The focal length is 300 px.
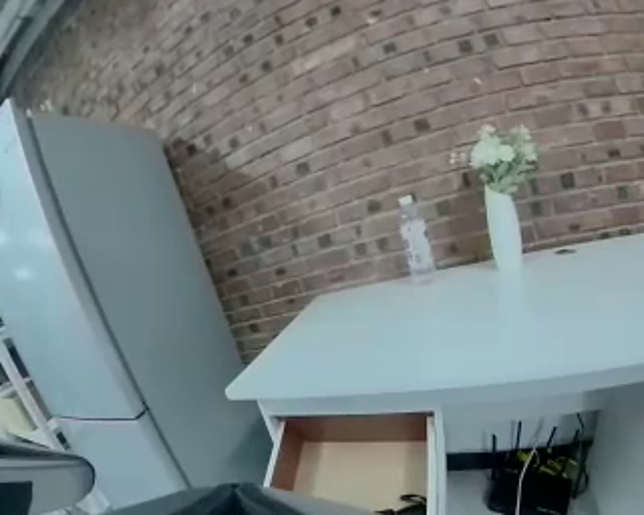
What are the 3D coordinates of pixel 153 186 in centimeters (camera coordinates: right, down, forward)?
(-51.5, -24.9, 88.5)

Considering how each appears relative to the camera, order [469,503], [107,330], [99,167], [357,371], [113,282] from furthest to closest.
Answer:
[469,503] > [99,167] > [113,282] > [107,330] > [357,371]

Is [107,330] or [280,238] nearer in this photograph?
[107,330]

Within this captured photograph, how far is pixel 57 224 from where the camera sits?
521 millimetres

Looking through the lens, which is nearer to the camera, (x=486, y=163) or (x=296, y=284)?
(x=486, y=163)

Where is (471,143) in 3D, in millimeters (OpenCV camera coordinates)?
(415, -318, 850)

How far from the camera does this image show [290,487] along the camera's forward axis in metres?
0.500

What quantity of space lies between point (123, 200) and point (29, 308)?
40.2cm

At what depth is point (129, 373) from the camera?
1.919ft

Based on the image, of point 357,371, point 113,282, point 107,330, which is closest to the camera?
point 357,371

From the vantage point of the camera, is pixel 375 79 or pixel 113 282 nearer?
pixel 113 282

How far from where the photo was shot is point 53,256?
1.657 feet

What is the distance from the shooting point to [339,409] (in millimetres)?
470

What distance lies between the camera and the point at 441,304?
25.26 inches

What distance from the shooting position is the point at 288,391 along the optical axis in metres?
0.433

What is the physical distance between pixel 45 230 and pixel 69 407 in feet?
1.778

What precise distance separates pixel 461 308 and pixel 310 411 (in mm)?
349

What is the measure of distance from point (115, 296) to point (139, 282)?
96mm

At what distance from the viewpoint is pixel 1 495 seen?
5.7cm

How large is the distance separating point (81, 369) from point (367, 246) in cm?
87.4

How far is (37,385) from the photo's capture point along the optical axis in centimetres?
64.4

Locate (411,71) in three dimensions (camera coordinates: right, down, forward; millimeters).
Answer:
(264, -522, 849)

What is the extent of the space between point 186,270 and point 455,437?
3.494ft
